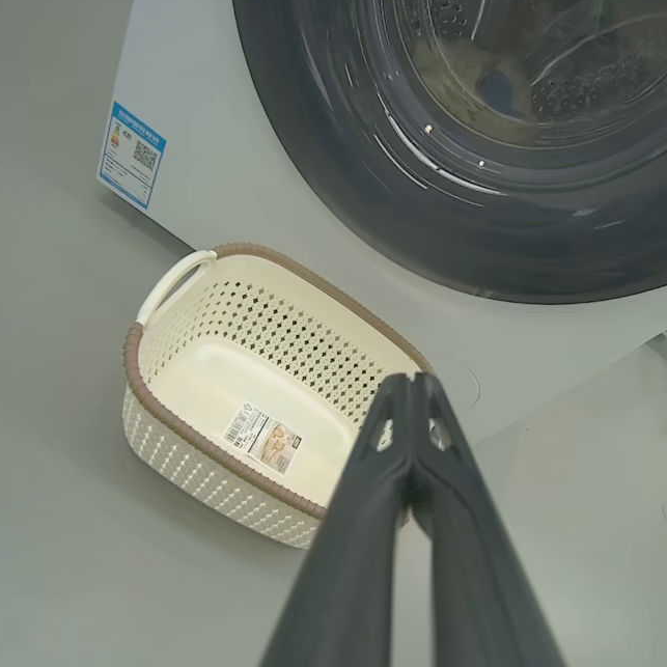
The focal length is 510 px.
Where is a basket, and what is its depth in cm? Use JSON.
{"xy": [259, 356], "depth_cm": 61.0}
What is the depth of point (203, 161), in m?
0.55
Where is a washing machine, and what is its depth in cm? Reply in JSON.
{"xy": [522, 133], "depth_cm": 46.8}
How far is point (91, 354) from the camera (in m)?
0.52
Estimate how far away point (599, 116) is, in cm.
43.5
